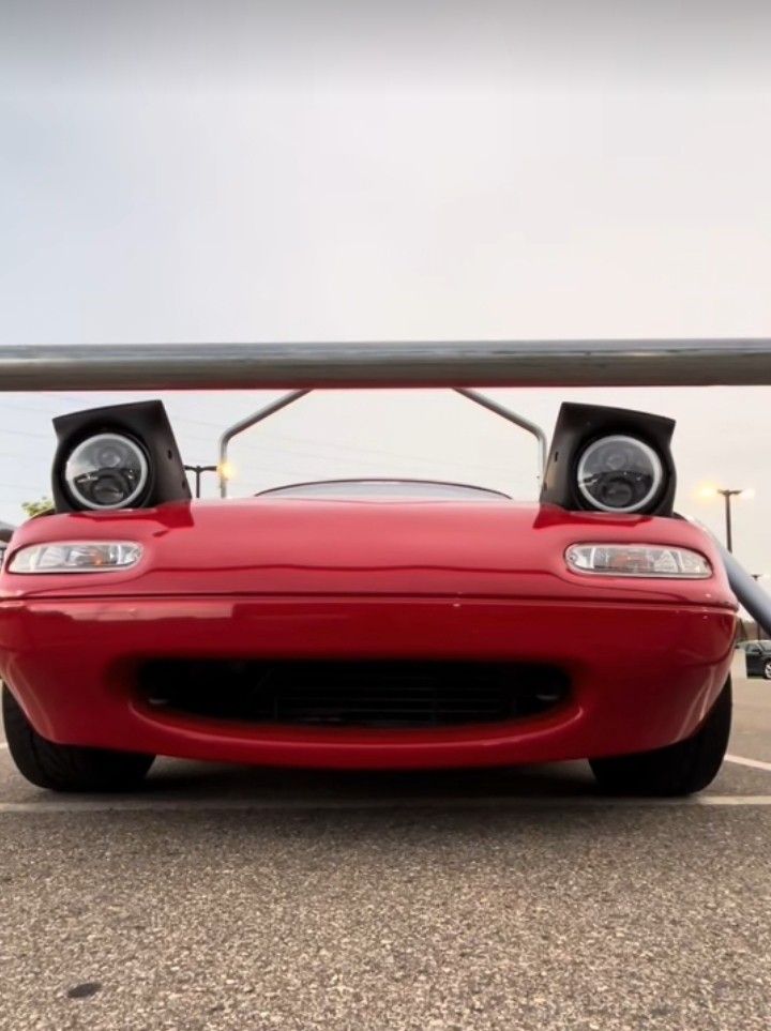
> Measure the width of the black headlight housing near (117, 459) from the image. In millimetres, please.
256 mm
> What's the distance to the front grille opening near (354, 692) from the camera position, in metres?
2.774 m
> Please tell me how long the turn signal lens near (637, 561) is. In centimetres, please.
27.3 cm
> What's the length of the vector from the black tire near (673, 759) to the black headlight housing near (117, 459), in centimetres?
130.7 cm
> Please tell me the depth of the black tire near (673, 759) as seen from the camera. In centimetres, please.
296.8 cm
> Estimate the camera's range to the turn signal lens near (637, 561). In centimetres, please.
266.2 cm
